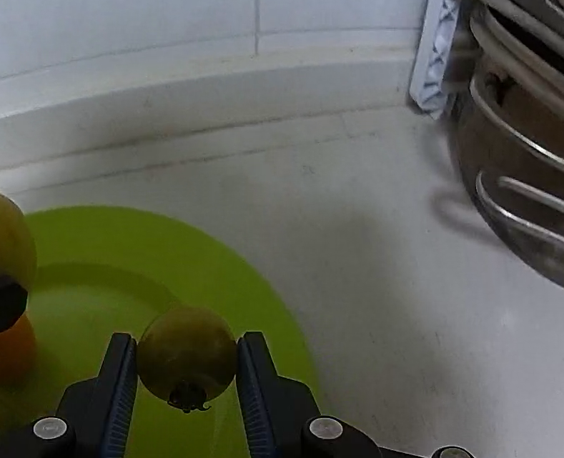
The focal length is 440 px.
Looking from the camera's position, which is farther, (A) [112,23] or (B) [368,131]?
(B) [368,131]

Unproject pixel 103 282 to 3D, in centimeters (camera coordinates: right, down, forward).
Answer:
(-8.7, 2.7, 20.3)

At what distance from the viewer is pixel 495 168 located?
23.6cm

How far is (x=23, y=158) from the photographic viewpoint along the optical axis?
262 mm

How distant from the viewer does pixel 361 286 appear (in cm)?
22.6

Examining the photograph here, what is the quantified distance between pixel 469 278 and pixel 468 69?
158 millimetres

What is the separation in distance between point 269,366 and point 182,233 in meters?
0.12

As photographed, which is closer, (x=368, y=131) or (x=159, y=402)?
(x=159, y=402)

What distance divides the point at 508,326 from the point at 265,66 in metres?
0.22

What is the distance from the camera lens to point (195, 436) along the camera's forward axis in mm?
162

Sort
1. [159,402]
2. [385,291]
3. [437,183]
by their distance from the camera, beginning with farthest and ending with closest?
[437,183]
[385,291]
[159,402]

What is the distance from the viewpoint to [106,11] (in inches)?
8.96

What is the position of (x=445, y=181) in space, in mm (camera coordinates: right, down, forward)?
(113, -31, 286)

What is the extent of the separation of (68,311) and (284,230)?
0.404 feet

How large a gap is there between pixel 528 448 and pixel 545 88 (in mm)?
168

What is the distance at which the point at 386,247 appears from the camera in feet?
0.80

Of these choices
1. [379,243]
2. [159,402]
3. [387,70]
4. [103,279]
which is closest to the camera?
[159,402]

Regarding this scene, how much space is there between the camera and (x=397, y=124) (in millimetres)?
324

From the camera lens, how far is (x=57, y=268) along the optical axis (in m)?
0.20

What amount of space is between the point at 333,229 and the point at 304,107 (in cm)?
10.9

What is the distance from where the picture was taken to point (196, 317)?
0.380 ft

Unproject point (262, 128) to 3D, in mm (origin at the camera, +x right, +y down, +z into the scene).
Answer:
(-12, -71, 307)
